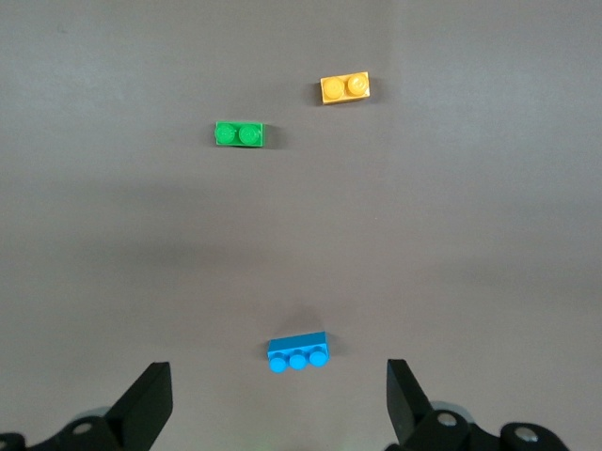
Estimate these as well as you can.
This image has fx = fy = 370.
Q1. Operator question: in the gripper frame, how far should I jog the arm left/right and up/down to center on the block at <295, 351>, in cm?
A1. left: 0.3 cm; down: 17.1 cm

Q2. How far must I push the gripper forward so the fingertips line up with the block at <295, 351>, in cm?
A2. 40.7 cm

